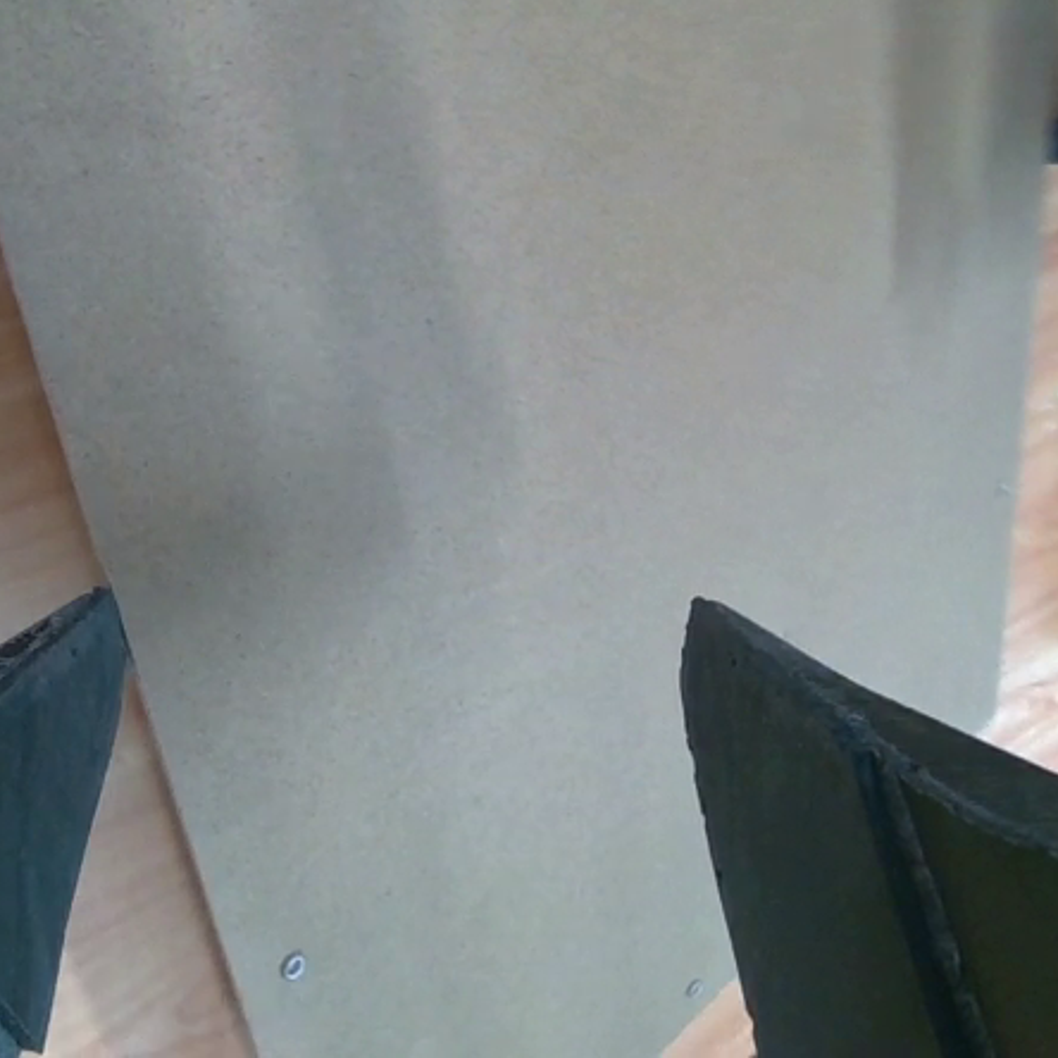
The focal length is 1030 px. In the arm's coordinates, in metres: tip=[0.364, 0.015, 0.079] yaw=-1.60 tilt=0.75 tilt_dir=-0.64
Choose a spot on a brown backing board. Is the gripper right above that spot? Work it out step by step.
Brown backing board: at (518, 218)
Where the gripper would land: (235, 487)
Gap right in the image ~ 0.066 m
Gap up in the image ~ 0.053 m
Image right, in the arm's axes = (cos(yaw), sin(yaw)) = (cos(-1.60), sin(-1.60)) = (-0.029, -1.000)
Image up, in the arm's axes = (-sin(yaw), cos(yaw)) = (1.000, -0.029)
Move = gap right * image right + gap up * image up = 0.066 * (-0.029, -1.000) + 0.053 * (1.000, -0.029) = (0.051, -0.068) m
New position = tip + move = (0.364, 0.015) + (0.051, -0.068) = (0.415, -0.053) m
Length of the move = sqrt(0.051**2 + (-0.068)**2) = 0.085 m
Lined up (within 0.02 m)? 0.085 >= 0.02, so no
